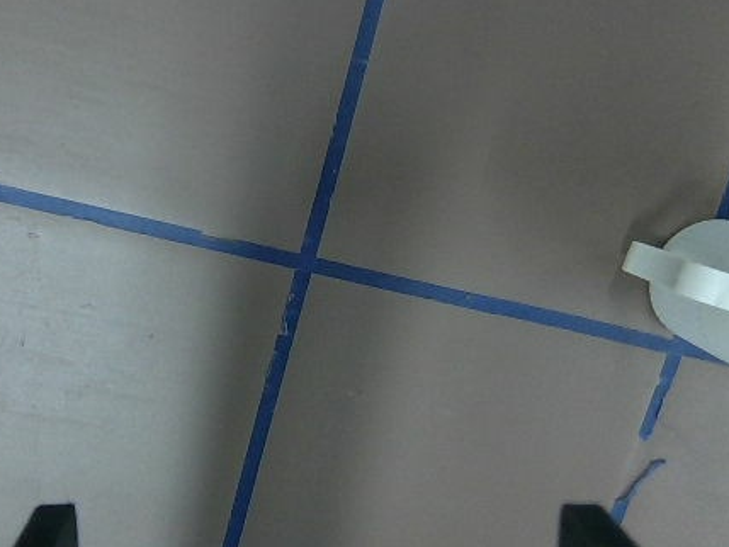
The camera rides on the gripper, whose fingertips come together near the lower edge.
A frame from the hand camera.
Relative to the jaws, the side-to-side position of the cup is 22.2 cm to the right.
The forward distance from the fingertips along the gripper's axis to the cup is 24.1 cm.
Looking through the wrist camera, the vertical separation between the gripper's forward line and the cup is 1.0 cm up.
